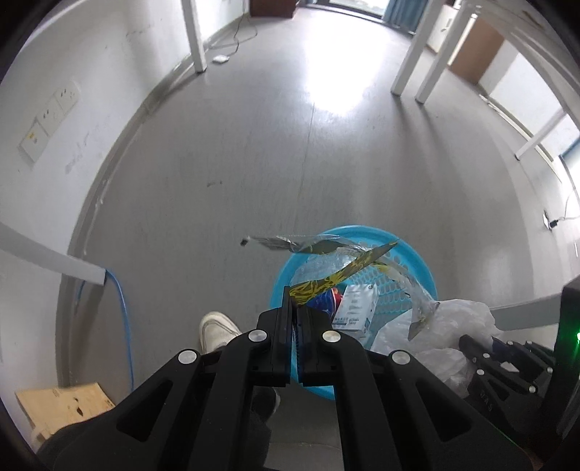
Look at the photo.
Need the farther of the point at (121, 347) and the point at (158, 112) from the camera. point at (158, 112)
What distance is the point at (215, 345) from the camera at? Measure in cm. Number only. 41.6
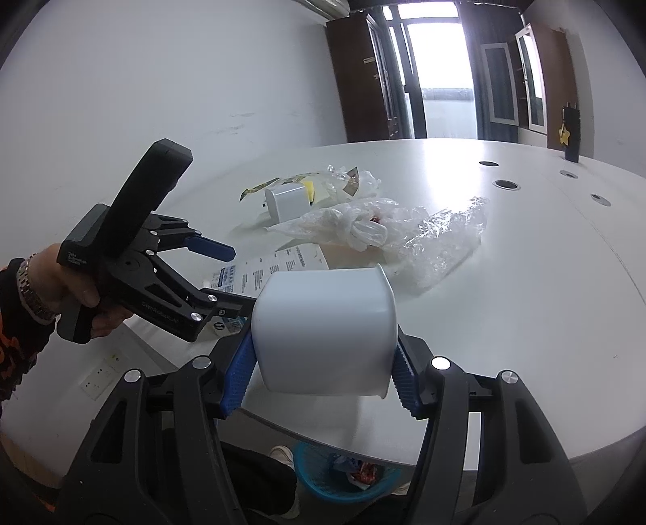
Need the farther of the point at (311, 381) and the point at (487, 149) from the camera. point at (487, 149)
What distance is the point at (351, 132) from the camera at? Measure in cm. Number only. 231.8
